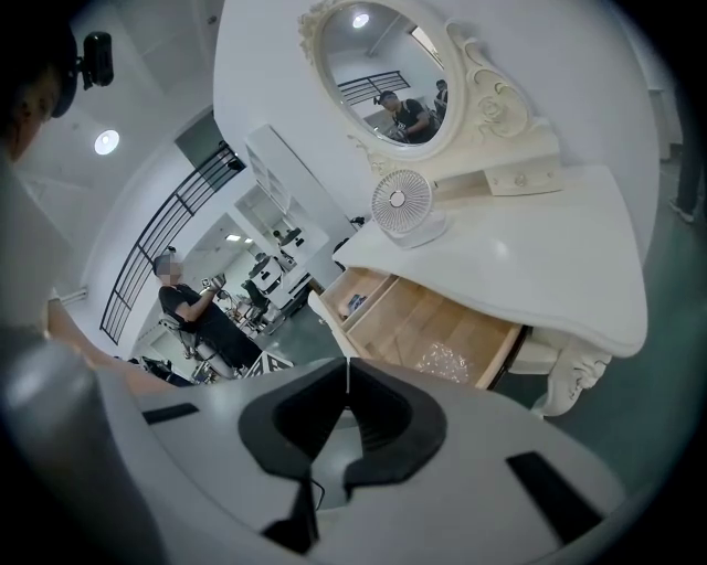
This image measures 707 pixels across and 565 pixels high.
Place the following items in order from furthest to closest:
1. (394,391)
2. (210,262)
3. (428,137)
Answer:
(210,262) > (428,137) > (394,391)

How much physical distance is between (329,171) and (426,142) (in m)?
0.816

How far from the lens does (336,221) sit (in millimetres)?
1458

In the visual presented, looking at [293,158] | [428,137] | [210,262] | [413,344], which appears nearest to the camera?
[413,344]

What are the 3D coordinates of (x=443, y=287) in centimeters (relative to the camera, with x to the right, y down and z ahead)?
(15.6, 1.5, 26.6)

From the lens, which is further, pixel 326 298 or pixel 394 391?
pixel 326 298

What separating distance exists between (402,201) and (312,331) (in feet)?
7.055

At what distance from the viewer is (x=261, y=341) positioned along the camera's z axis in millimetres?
3096

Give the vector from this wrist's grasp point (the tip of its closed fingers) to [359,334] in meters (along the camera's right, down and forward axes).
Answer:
(0.025, 0.099, 0.332)

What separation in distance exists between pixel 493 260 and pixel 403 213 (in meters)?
0.200

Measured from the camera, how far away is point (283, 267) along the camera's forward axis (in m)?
3.215

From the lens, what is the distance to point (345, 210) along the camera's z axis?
138.8 centimetres

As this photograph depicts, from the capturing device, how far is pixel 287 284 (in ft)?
5.118

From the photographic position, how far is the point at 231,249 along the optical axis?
11.748 feet

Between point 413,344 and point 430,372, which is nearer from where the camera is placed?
point 430,372

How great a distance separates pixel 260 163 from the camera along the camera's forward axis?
4.112 feet

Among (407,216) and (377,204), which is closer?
(407,216)

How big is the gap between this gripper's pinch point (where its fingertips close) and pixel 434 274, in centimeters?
26.2

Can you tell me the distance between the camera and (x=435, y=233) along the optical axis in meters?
0.359

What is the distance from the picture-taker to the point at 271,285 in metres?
2.826

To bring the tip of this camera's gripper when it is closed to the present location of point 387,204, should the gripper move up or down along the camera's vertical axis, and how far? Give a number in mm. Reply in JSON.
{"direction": "up", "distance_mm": 224}

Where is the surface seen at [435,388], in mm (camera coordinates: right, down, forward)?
(41, 55, 69)

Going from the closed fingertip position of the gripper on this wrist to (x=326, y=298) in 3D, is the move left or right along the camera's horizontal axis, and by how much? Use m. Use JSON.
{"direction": "left", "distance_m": 0.111}

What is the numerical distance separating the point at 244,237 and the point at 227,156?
6.899ft

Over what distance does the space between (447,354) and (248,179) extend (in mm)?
4527

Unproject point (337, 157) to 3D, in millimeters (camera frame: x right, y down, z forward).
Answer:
(-91, -724, 861)

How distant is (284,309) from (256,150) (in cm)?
259.9
